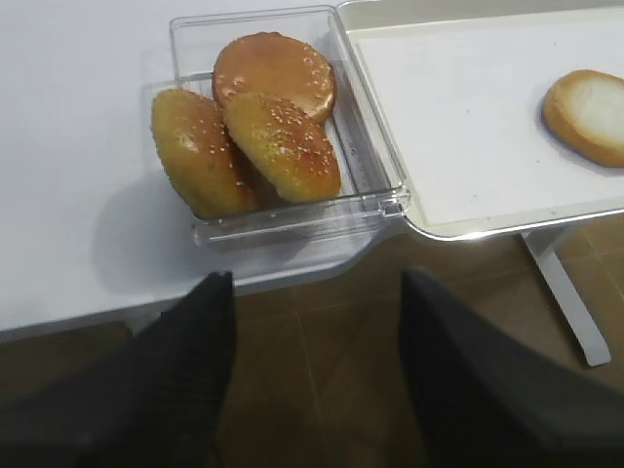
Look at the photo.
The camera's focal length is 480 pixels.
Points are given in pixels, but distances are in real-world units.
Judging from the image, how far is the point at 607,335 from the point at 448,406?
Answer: approximately 128 cm
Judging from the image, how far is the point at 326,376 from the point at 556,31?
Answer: approximately 84 cm
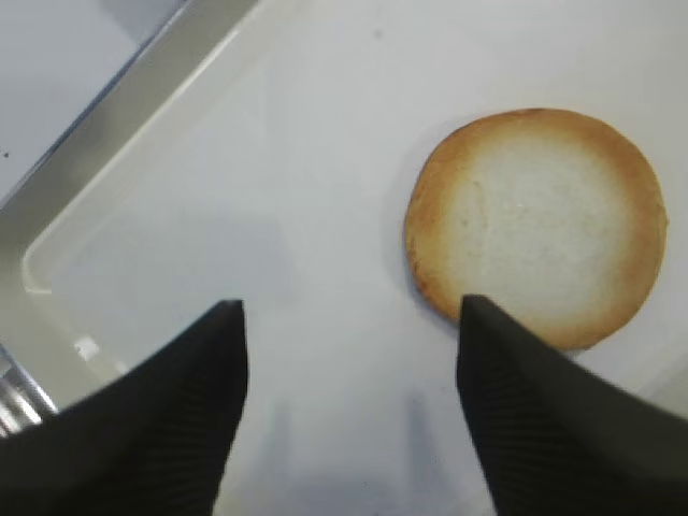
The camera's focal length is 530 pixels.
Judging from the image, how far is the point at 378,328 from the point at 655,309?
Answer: approximately 11 cm
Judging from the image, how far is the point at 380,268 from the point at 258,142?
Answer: approximately 8 cm
